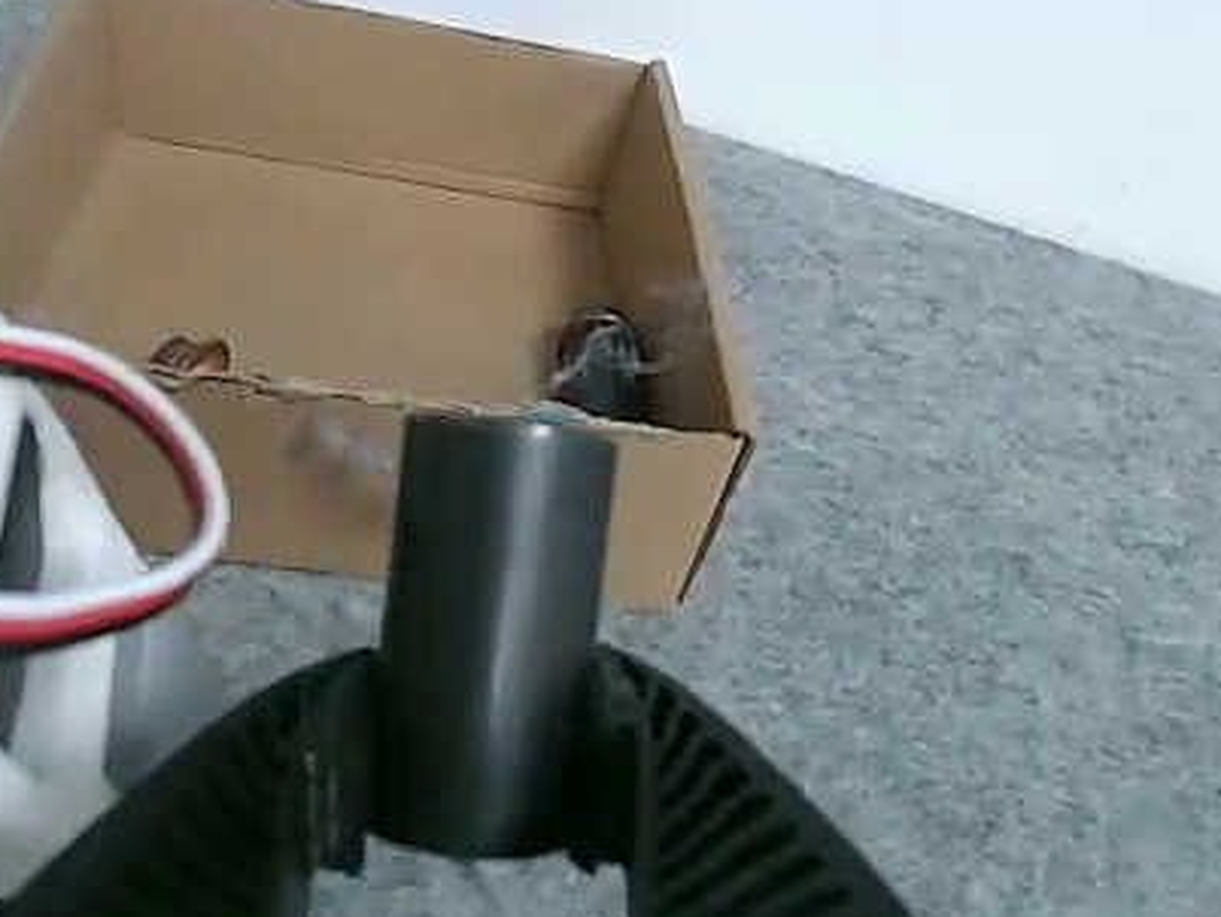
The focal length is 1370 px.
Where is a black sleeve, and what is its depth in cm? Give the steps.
Position in the image: (490, 611)
Edge pixels: (467, 856), (513, 415)
Size in pixels = sqrt((513 - 467)^2 + (856 - 415)^2) = 443 px
Physical size ≈ 3.9 cm
Distance = focal length * physical size / size in pixels = 1370 * 3.9 / 443 = 12.1 cm
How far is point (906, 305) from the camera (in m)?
0.40
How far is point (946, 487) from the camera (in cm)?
33.9
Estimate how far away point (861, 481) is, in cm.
33.3
